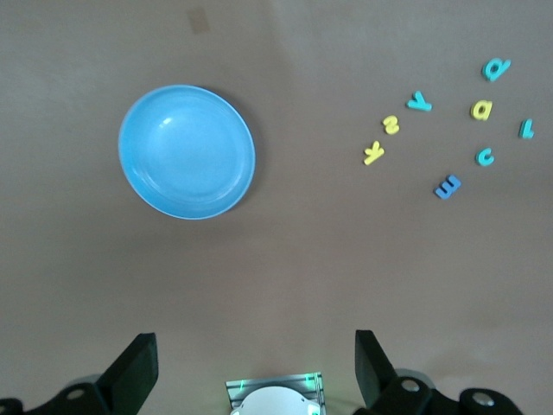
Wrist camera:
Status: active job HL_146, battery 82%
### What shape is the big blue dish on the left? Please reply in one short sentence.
The blue dish is round.

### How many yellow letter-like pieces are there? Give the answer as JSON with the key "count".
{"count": 3}

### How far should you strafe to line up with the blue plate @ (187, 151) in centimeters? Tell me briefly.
12.8 centimetres left.

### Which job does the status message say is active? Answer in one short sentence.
The active job is HL_146.

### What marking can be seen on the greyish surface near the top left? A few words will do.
A faint, squarish patch

